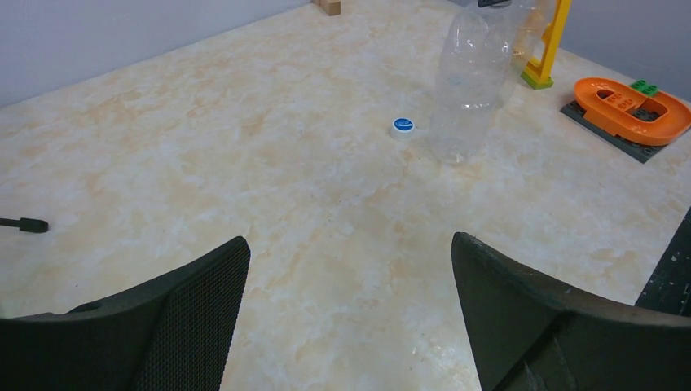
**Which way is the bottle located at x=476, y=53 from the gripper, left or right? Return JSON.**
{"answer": "right"}

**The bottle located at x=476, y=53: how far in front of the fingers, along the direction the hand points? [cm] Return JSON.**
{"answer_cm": 25.3}

